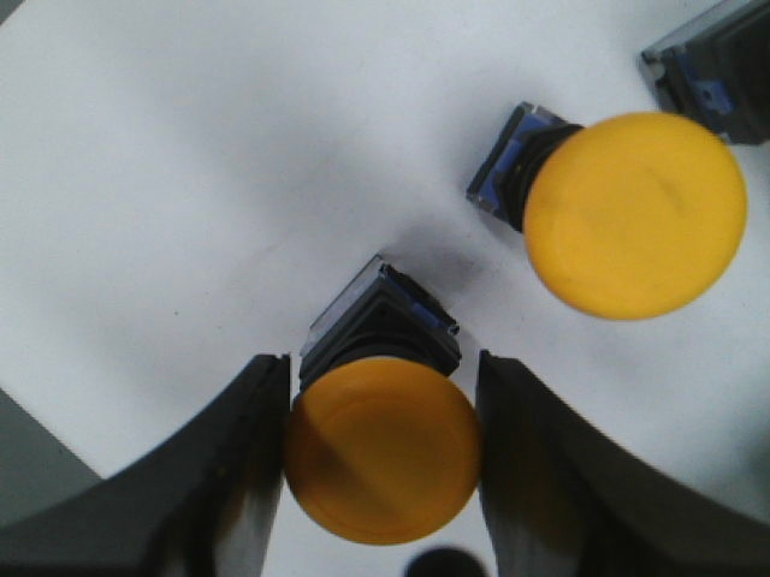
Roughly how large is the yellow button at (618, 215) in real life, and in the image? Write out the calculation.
Actual size ≈ 3.7 cm
Endpoints: (525, 215), (745, 215)
Apparent size = 745 − 525 = 220 px
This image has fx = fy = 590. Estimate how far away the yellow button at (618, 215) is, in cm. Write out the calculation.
Distance from the camera = focal length × actual size ÷ apparent size = 590 × 3.7 ÷ 220 = 9.9 cm
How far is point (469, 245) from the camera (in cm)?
17.9
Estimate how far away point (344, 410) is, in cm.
10.6
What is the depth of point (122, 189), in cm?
17.3
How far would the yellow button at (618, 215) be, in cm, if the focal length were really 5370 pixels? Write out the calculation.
Distance from the camera = focal length × actual size ÷ apparent size = 5370 × 3.7 ÷ 220 = 90.3 cm
